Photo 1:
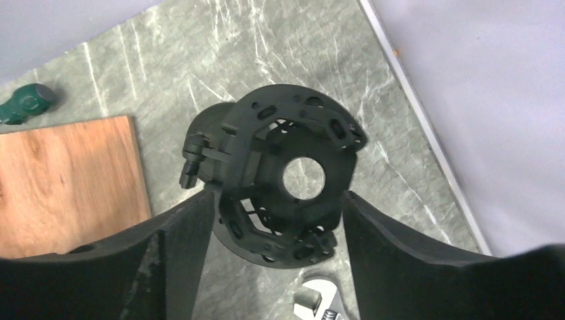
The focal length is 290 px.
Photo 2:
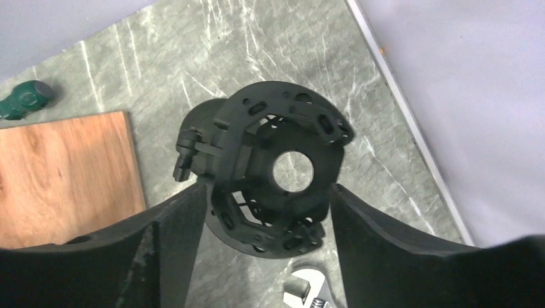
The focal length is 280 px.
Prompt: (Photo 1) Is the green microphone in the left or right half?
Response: left

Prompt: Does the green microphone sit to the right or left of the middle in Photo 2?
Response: left

